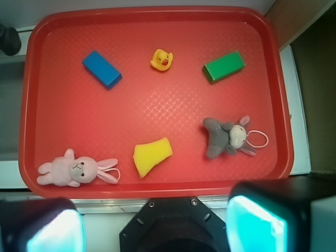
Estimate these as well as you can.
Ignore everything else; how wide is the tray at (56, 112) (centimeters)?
40.4 cm
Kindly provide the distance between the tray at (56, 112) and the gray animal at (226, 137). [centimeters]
25.9 cm
